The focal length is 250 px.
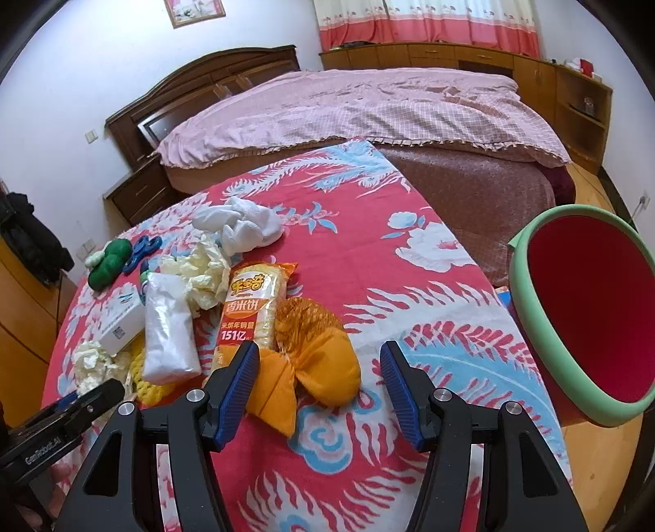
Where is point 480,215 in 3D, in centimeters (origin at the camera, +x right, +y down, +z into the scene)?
(36.5, -14.9, 48.9)

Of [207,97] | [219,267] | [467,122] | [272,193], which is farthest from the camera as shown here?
[207,97]

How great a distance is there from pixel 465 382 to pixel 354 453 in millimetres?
67

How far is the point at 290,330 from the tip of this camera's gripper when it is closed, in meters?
0.020

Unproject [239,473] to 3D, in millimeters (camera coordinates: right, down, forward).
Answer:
(-45, 106, 103)

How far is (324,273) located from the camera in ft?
0.591

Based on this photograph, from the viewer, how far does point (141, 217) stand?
1.290 meters

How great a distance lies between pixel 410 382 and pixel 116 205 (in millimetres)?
1738

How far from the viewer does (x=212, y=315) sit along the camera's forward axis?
18.0cm

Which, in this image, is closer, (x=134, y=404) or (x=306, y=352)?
(x=134, y=404)

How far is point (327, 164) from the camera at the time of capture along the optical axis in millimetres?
299

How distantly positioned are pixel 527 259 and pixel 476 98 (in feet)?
2.107

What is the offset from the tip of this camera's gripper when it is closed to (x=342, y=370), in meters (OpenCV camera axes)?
(0.008, 0.006, -0.015)

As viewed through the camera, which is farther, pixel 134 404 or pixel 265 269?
pixel 265 269

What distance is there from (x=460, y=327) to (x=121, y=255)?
40.0 centimetres

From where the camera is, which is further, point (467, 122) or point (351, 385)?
point (467, 122)

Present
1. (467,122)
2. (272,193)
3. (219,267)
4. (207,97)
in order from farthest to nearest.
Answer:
(207,97) > (467,122) > (272,193) > (219,267)

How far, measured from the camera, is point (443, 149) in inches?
18.33

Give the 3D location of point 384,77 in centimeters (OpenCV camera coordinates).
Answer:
(36.8, -120.3, 111.6)

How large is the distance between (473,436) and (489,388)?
0.176 ft

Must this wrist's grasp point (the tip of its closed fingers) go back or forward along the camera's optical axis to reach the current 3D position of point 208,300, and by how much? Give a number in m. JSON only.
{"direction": "forward", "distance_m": 0.032}

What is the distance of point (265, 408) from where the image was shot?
0.105 m

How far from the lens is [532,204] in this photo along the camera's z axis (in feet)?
1.288

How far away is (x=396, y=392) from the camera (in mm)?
92

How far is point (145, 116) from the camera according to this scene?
47.73 inches

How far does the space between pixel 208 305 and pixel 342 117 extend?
2.241 feet

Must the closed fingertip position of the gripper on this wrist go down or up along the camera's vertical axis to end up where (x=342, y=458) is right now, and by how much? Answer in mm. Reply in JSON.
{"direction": "down", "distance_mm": 50}
